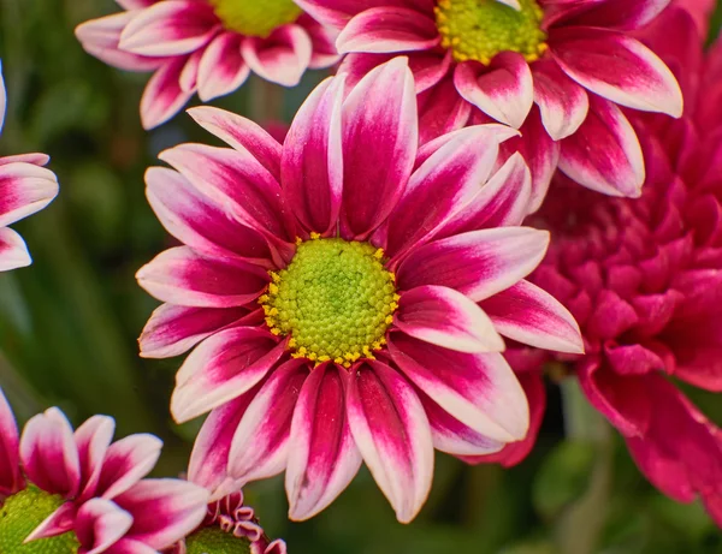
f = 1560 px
### How far from the camera would you say the pink and white flower at (347, 292) is? [cm] Digits only.
21.2

### the surface at (208, 358) vs the surface at (681, 179), which is further away
surface at (681, 179)

### I'd like the distance from the camera to the yellow pollen ring at (332, 301). [cm] Digits only.
21.2

### Range to the surface at (380, 250)? [cm] Digits only.
21.6

